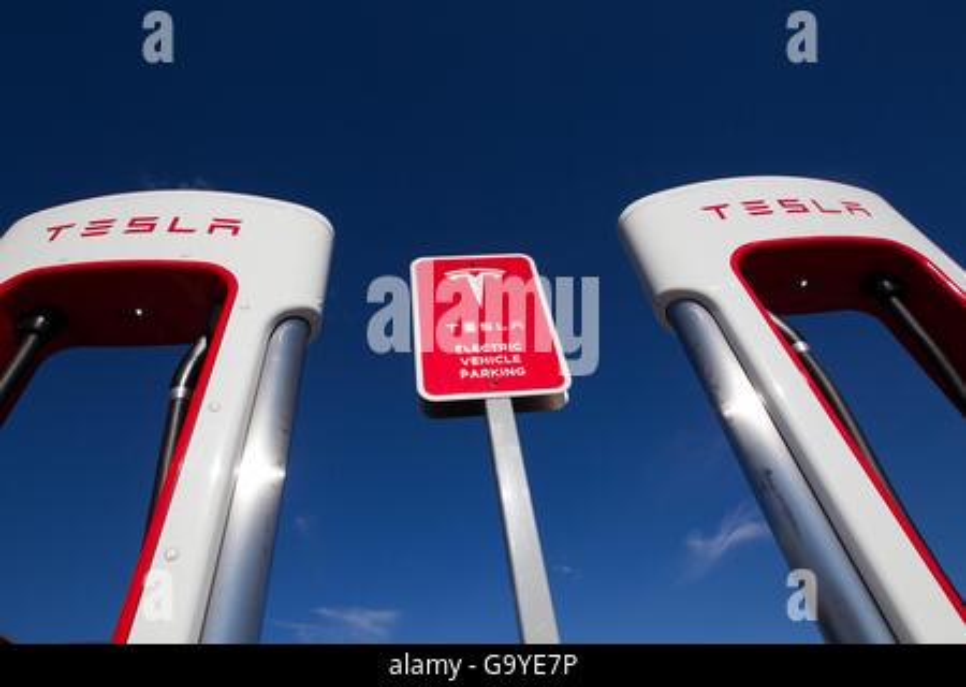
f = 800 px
Need the farther of the sign post seen at 494,378 and the tesla 't' logo on sign seen at 475,280 from the camera.
[a] the sign post [b] the tesla 't' logo on sign
b

Need the farther of the surface at 254,585 and the surface at 275,213 from the camera.
[a] the surface at 254,585 [b] the surface at 275,213
b

Depth reading at the surface at 28,256?
[a] 1.86 meters [b] 1.23 meters [c] 0.53 meters [d] 0.81 meters
a

The surface at 52,318 is how far from the camera?
[a] 3.76 meters [b] 7.34 meters [c] 1.93 meters
c

